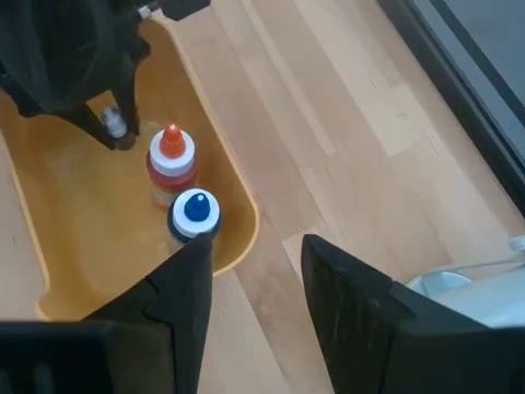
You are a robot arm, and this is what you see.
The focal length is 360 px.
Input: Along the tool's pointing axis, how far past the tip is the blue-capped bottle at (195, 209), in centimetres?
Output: 9.5
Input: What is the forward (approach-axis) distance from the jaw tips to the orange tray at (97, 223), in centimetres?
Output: 16.9
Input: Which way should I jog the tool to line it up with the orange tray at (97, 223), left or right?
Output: left
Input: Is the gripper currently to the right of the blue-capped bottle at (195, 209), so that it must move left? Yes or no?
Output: yes
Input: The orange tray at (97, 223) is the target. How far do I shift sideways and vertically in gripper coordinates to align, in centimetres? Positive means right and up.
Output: [-11.7, -6.6]
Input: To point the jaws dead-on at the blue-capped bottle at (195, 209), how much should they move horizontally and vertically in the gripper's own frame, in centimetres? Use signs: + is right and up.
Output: [-3.0, -2.3]
